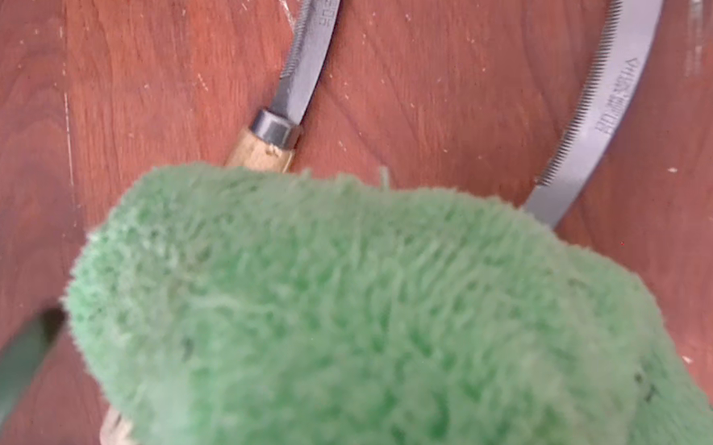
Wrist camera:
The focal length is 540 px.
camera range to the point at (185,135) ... 22 centimeters.
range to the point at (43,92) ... 24 centimeters.
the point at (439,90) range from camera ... 19 centimeters.
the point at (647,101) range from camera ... 17 centimeters.
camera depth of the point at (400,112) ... 19 centimeters.
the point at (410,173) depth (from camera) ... 20 centimeters.
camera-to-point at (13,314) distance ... 26 centimeters.
